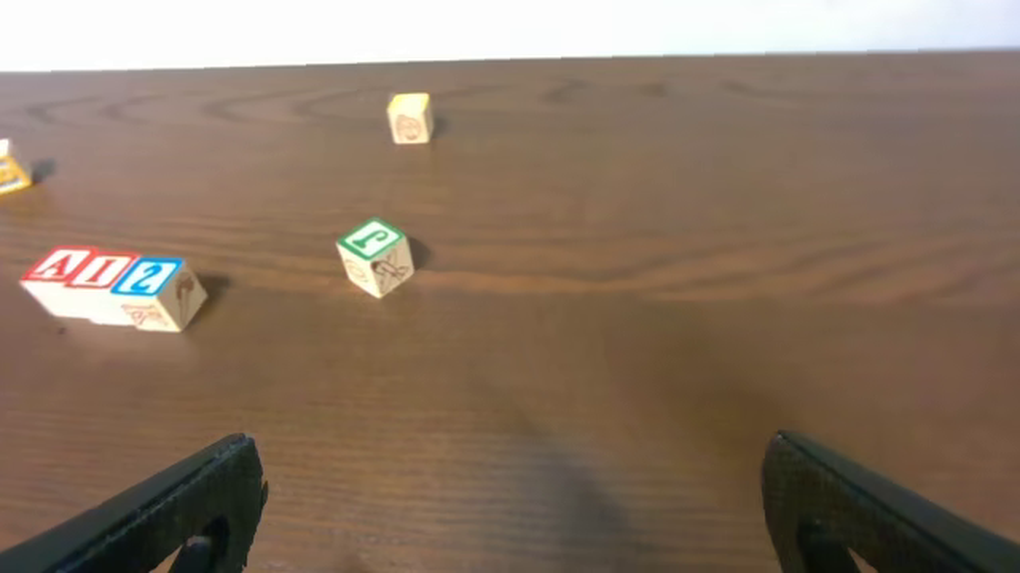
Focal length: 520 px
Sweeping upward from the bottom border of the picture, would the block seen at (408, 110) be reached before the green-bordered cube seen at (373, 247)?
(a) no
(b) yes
a
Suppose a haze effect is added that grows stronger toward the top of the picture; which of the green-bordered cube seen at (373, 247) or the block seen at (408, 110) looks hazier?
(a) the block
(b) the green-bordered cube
a
